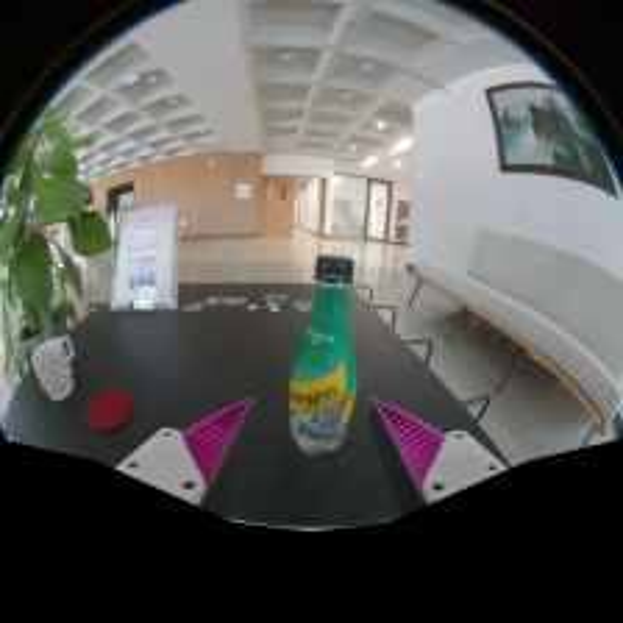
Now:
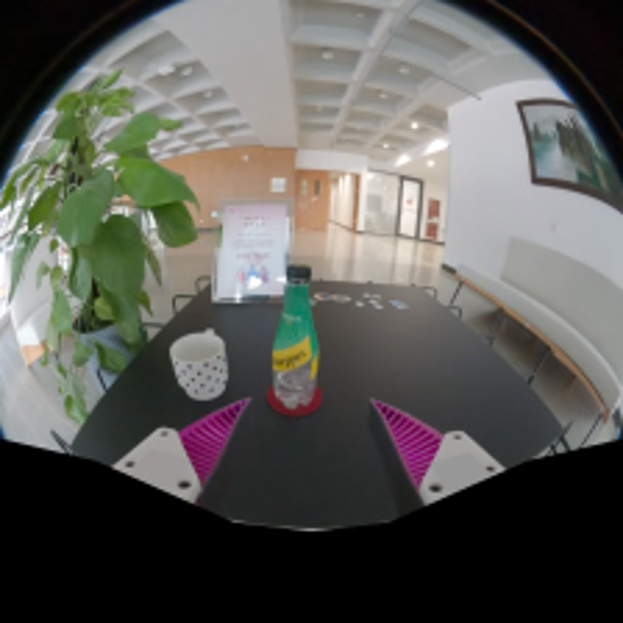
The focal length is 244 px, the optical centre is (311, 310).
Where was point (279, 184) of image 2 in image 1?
[245, 190]
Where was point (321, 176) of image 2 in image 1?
[287, 181]
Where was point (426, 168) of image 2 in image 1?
[394, 168]
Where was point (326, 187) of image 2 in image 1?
[292, 192]
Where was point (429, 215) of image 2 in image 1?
[399, 217]
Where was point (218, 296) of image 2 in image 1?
[115, 304]
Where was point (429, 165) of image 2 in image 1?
[396, 165]
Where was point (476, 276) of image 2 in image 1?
[437, 273]
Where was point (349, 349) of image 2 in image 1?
[197, 361]
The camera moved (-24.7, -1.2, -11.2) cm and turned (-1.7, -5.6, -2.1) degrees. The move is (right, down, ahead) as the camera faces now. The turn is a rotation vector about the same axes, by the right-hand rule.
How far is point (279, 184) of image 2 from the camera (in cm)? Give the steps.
In image 1: (245, 190)
Lens distortion: too large to triangulate
Depth by eye ≈ 637.2 cm
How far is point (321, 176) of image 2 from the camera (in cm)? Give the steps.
In image 1: (287, 181)
Lens distortion: too large to triangulate
Depth by eye ≈ 643.6 cm
